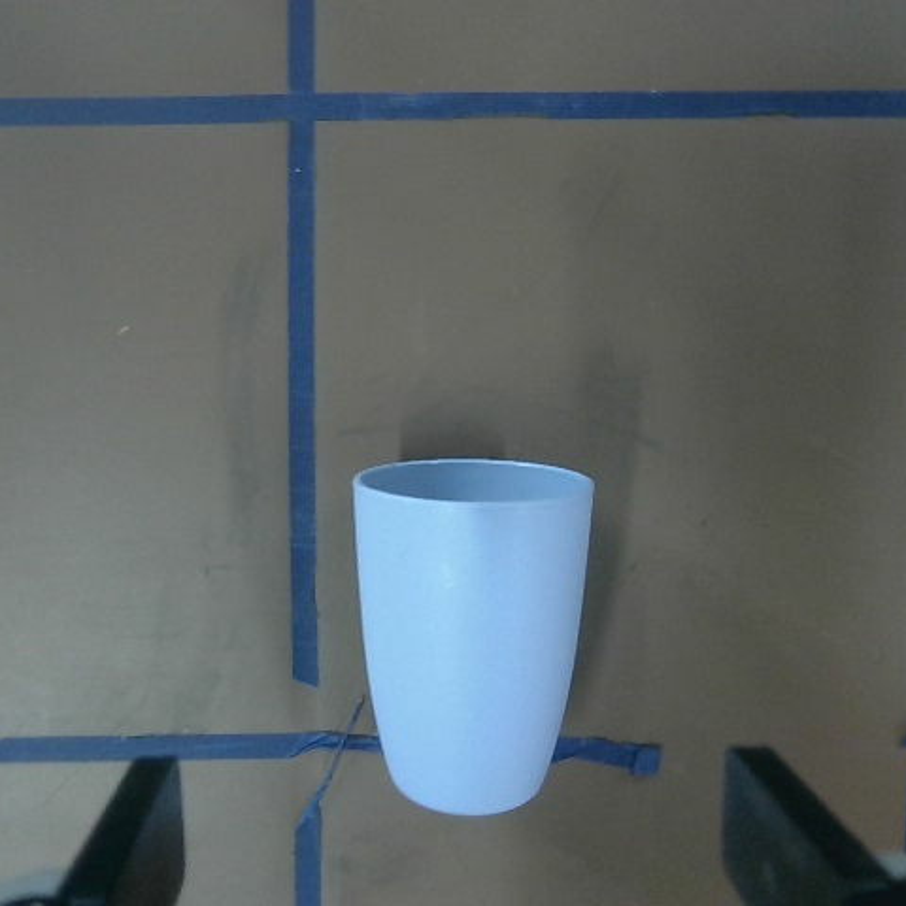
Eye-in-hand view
To grasp the cup, the gripper must open about sixty-eight millimetres.
Lengthwise, the cup comes in at around one hundred twenty-one millimetres.
